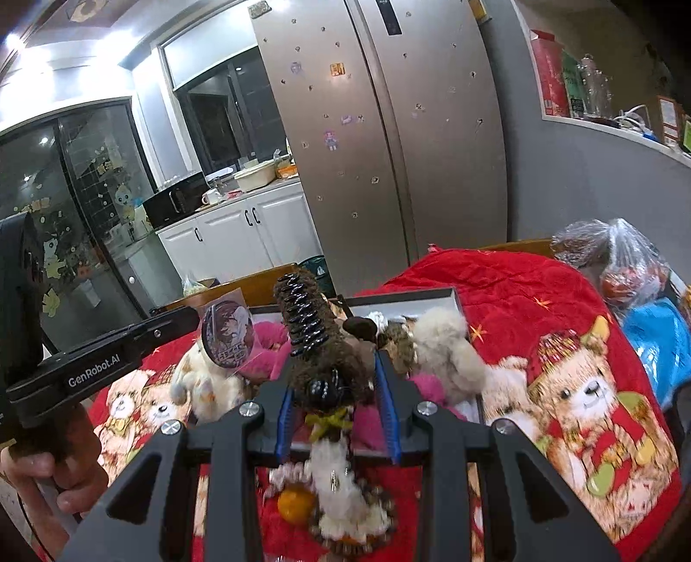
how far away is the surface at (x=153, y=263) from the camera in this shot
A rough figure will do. 185 centimeters from the camera.
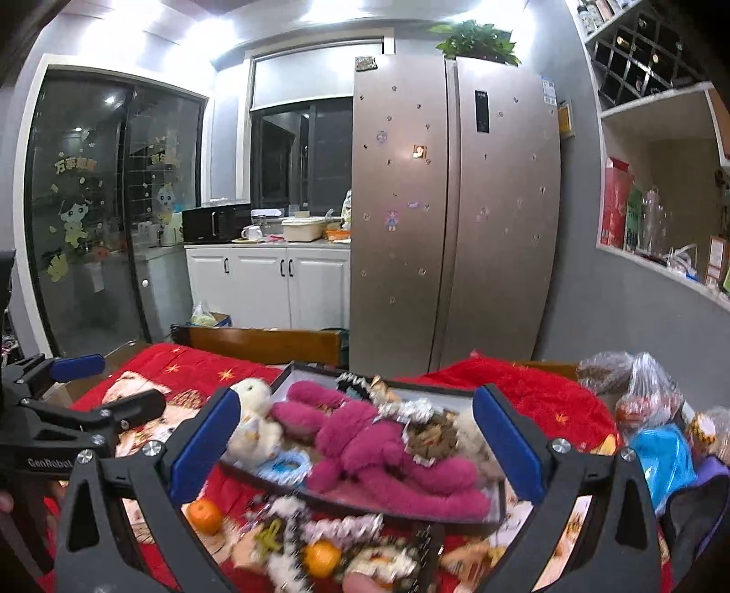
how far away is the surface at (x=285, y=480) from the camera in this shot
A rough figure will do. 24 centimeters from the camera.
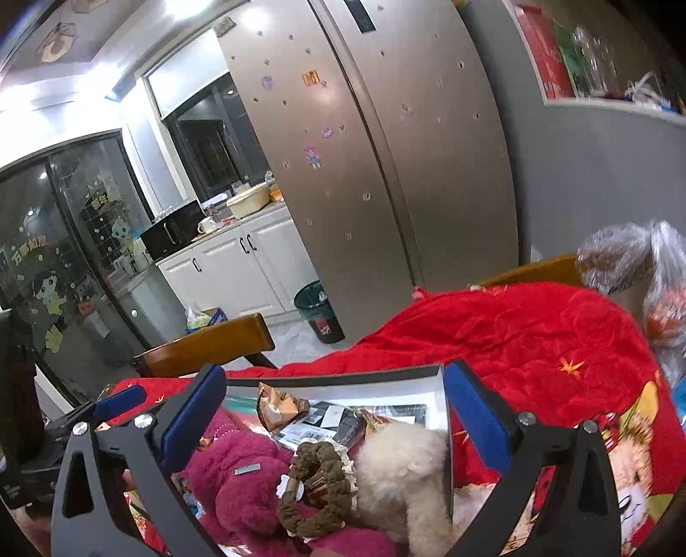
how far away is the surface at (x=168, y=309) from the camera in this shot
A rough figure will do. 194 centimeters from the camera.
